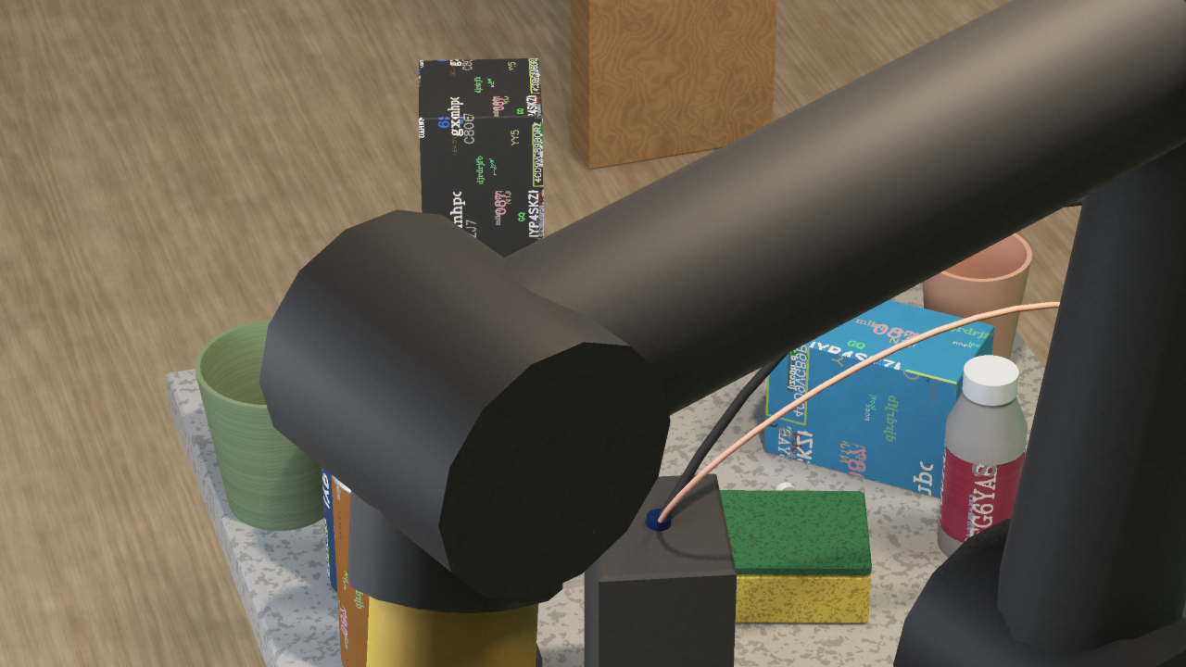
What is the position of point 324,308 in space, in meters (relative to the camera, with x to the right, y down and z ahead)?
(-0.099, -0.009, 1.209)

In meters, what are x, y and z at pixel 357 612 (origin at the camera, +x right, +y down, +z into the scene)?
(-0.124, 0.147, 1.717)

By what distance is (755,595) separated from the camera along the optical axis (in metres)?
1.78

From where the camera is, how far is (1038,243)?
10.954 feet

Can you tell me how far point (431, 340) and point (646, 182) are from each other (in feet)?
7.45

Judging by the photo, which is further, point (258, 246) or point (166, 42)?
point (166, 42)

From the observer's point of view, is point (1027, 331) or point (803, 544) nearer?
point (803, 544)

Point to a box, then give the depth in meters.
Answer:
(879, 399), 1.870 meters

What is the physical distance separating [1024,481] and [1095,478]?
0.05m

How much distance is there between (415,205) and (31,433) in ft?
1.75

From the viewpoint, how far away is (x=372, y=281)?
1.21 metres

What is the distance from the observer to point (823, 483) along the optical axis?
190.1 cm

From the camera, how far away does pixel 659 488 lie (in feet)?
5.44

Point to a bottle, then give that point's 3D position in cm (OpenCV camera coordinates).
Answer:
[981, 452], at (21.3, 6.5, 179.2)

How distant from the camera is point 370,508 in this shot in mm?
1208

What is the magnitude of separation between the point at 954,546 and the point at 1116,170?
0.59 m

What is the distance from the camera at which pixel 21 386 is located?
122.87 inches

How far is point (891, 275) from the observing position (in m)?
1.24

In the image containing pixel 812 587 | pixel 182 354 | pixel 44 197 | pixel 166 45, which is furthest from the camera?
pixel 166 45
